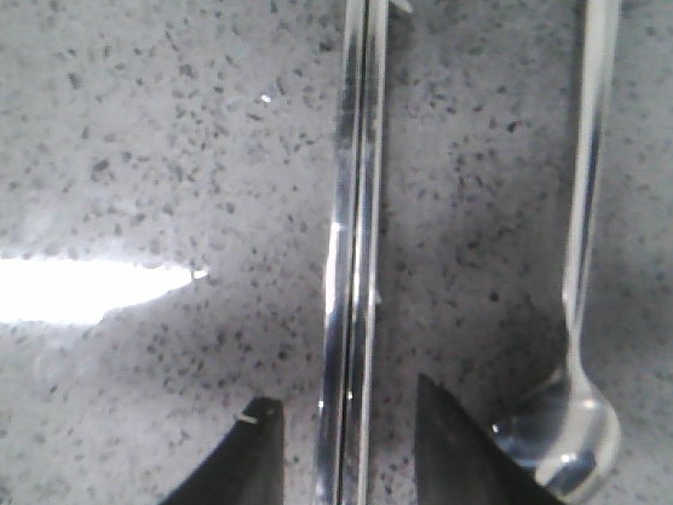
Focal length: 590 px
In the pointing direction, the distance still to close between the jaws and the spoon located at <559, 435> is 3.7 cm.
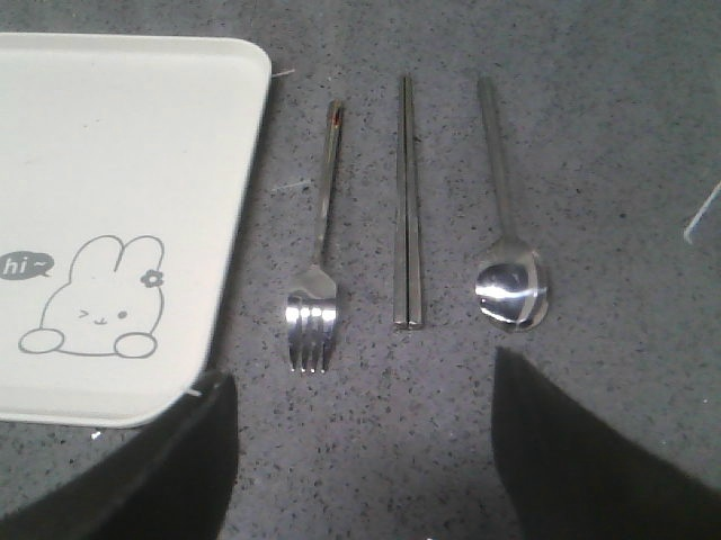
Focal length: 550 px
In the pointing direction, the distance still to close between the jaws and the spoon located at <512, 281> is 16.5 cm.
